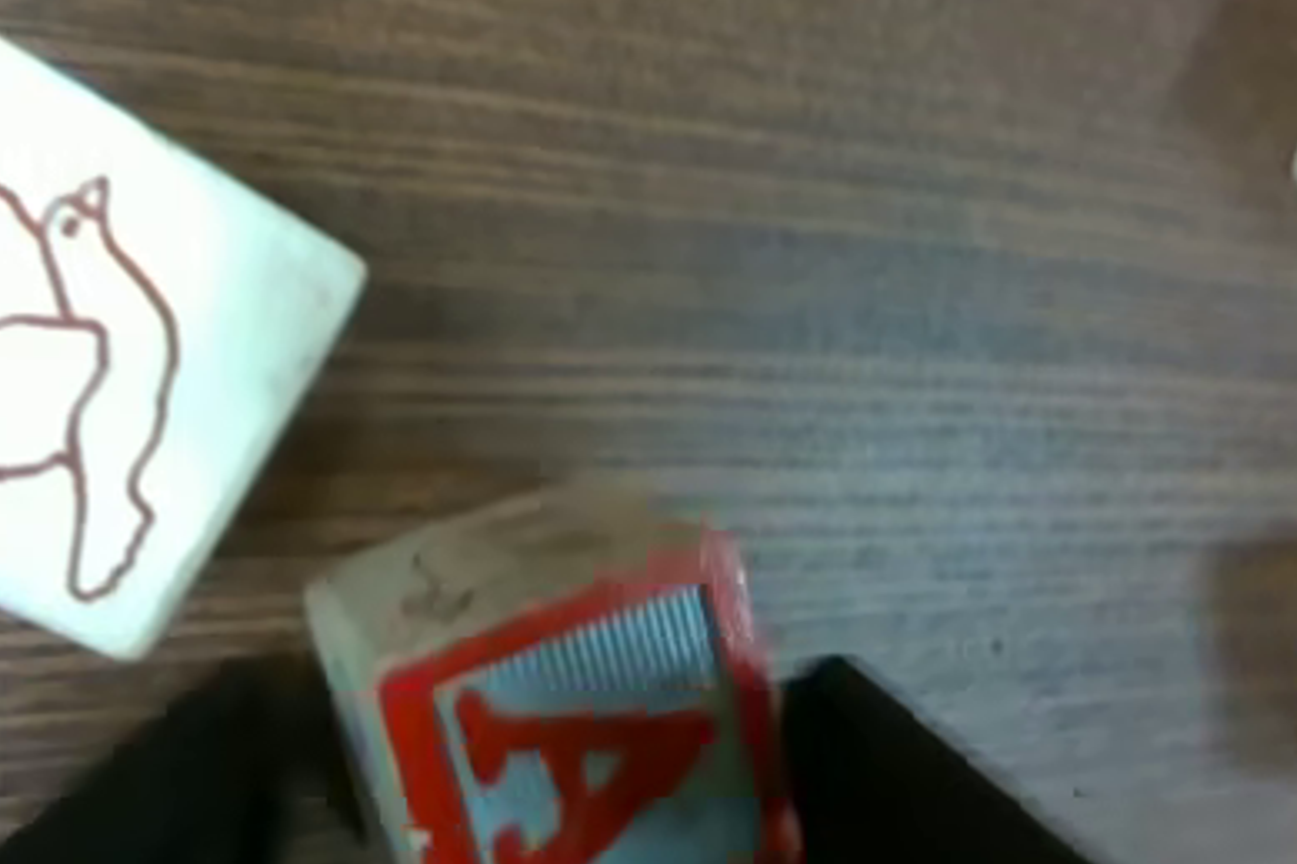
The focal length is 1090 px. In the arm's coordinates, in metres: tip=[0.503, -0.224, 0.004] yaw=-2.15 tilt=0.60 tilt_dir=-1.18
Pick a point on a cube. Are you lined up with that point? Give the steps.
Cube: at (575, 702)
Going straight down, the gripper lands at: (530, 715)
Error right in the picture ~ -0.004 m
Error up in the picture ~ 0.007 m
Picture right, in the arm's axes = (cos(yaw), sin(yaw)) = (cos(-2.15), sin(-2.15)) = (-0.547, -0.837)
Picture up, in the arm's axes = (-sin(yaw), cos(yaw)) = (0.837, -0.547)
Move = error right * picture right + error up * picture up = -0.004 * (-0.547, -0.837) + 0.007 * (0.837, -0.547) = (0.008, 0.000) m
Goal = tip + move = (0.503, -0.224) + (0.008, 0.000) = (0.511, -0.224) m
Distance to move = sqrt(0.008**2 + 0.000**2) = 0.008 m
Lined up (within 0.02 m)? 0.008 < 0.02, so yes
